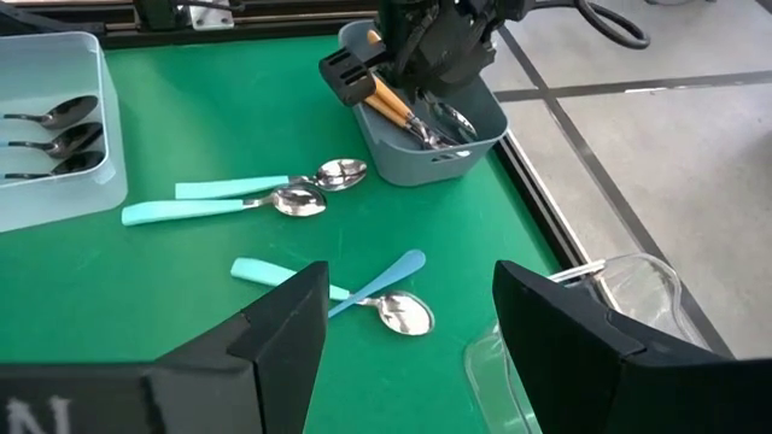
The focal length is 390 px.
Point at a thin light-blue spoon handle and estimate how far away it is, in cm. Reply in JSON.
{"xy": [218, 188], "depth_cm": 39.0}
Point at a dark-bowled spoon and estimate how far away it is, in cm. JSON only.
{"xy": [68, 113], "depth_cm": 39.7}
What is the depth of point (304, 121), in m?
0.47
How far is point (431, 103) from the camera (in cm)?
50.1
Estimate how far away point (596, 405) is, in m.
0.07
